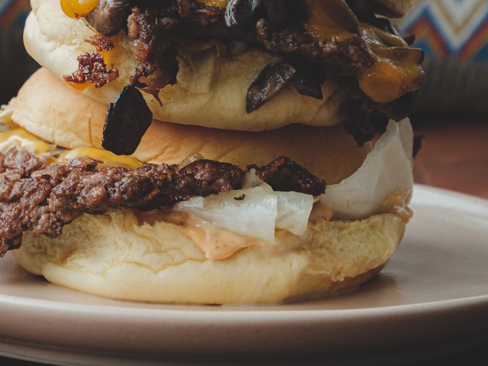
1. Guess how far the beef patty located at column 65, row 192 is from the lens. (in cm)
About 34.1 centimeters.
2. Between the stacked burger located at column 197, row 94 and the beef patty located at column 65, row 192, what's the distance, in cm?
About 4.4 centimeters.
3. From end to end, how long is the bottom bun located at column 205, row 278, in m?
About 0.098 meters.
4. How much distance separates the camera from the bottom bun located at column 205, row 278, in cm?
About 33.9 centimeters.
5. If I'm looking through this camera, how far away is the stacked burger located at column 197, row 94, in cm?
About 34.7 centimeters.
